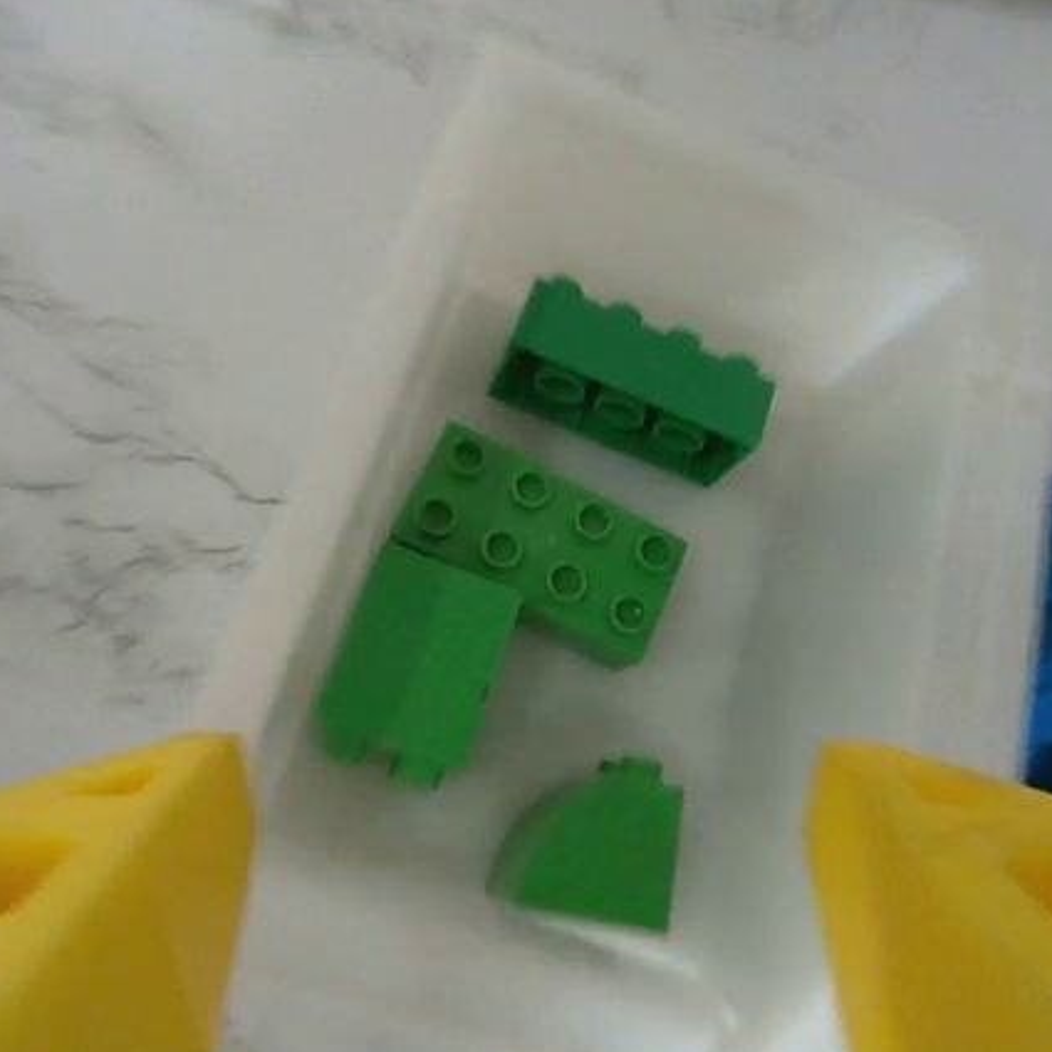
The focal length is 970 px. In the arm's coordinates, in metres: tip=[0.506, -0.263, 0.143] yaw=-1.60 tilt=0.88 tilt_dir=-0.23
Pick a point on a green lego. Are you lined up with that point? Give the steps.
Green lego: pixel (587, 367)
Going straight down, the gripper lands at: (391, 808)
Gap right in the image ≈ 0.036 m
Gap up in the image ≈ 0.097 m
Image right, in the arm's axes = (cos(yaw), sin(yaw)) = (cos(-1.60), sin(-1.60)) = (-0.029, -1.000)
Image up, in the arm's axes = (-sin(yaw), cos(yaw)) = (1.000, -0.029)
Move = gap right × image right + gap up × image up = 0.036 × (-0.029, -1.000) + 0.097 × (1.000, -0.029) = (0.096, -0.039) m
New position = tip + move = (0.506, -0.263) + (0.096, -0.039) = (0.602, -0.302) m
Length of the move = √(0.096² + (-0.039)²) = 0.104 m
Lined up (within 0.02 m)? 0.104 ≥ 0.02, so no
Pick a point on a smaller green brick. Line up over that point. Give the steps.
Smaller green brick: pixel (592, 850)
Going straight down, the gripper lands at: (391, 808)
Gap right in the image ≈ 0.038 m
Gap up in the image ≈ -0.008 m
Image right, in the arm's axes = (cos(yaw), sin(yaw)) = (cos(-1.60), sin(-1.60)) = (-0.029, -1.000)
Image up, in the arm's axes = (-sin(yaw), cos(yaw)) = (1.000, -0.029)
Move = gap right × image right + gap up × image up = 0.038 × (-0.029, -1.000) + (-0.008) × (1.000, -0.029) = (-0.009, -0.038) m
New position = tip + move = (0.506, -0.263) + (-0.009, -0.038) = (0.497, -0.301) m
Length of the move = √((-0.009)² + (-0.038)²) = 0.039 m
Already lined up (within 0.02 m)? 0.039 ≥ 0.02, so no
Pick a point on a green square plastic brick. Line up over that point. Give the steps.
Green square plastic brick: pixel (417, 664)
Going straight down, the gripper lands at: (391, 808)
Gap right in the image ≈ 0.000 m
Gap up in the image ≈ 0.027 m
Image right, in the arm's axes = (cos(yaw), sin(yaw)) = (cos(-1.60), sin(-1.60)) = (-0.029, -1.000)
Image up, in the arm's axes = (-sin(yaw), cos(yaw)) = (1.000, -0.029)
Move = gap right × image right + gap up × image up = 0.000 × (-0.029, -1.000) + 0.027 × (1.000, -0.029) = (0.027, -0.001) m
New position = tip + move = (0.506, -0.263) + (0.027, -0.001) = (0.533, -0.264) m
Length of the move = √(0.027² + (-0.001)²) = 0.027 m
Already lined up (within 0.02 m)? 0.027 ≥ 0.02, so no
